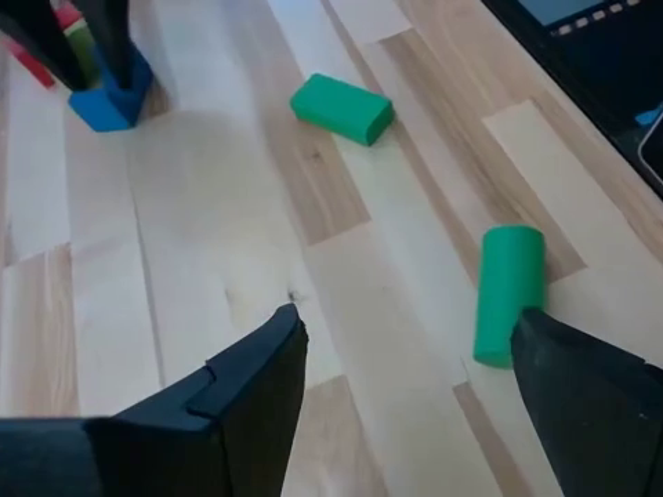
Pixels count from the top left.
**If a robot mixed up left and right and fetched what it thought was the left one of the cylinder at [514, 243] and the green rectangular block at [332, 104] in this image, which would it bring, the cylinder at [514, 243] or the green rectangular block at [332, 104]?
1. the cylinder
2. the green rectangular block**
1.

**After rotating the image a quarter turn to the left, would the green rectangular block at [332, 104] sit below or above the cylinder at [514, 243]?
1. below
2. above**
1.

